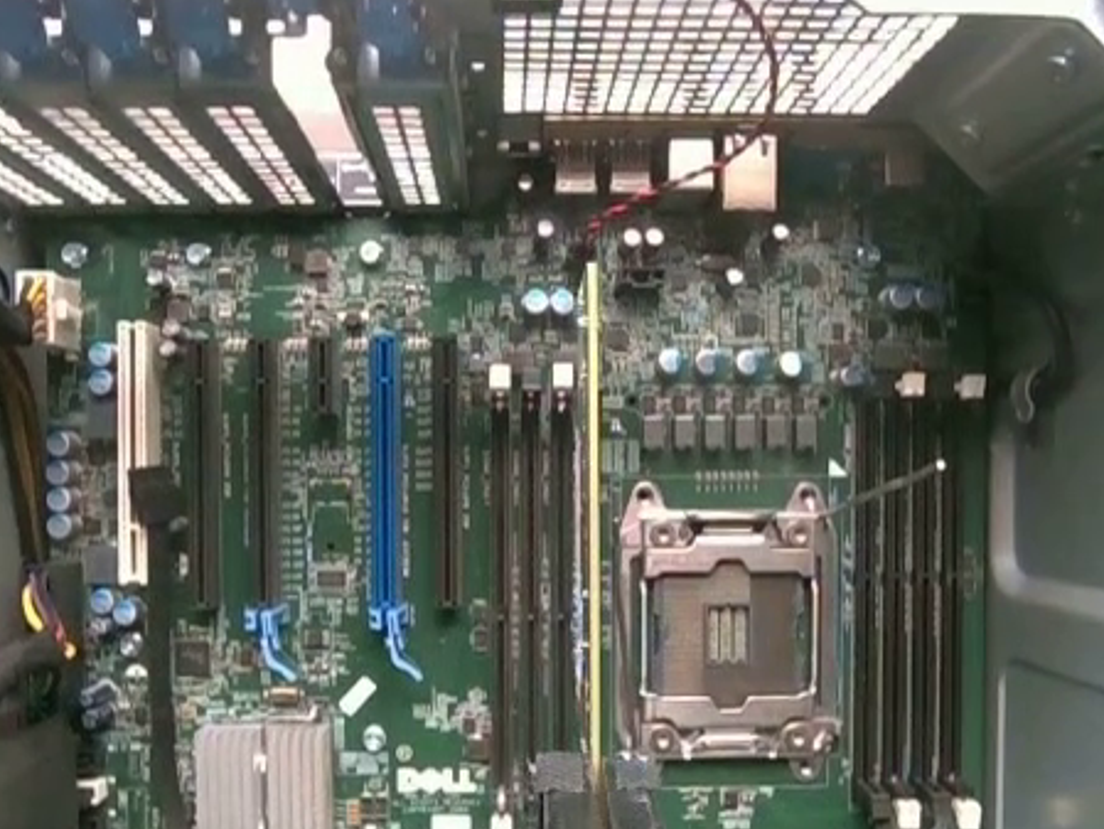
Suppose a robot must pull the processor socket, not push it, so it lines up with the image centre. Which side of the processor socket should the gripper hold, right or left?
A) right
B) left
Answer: B
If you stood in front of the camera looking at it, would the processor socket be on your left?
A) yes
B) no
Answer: A
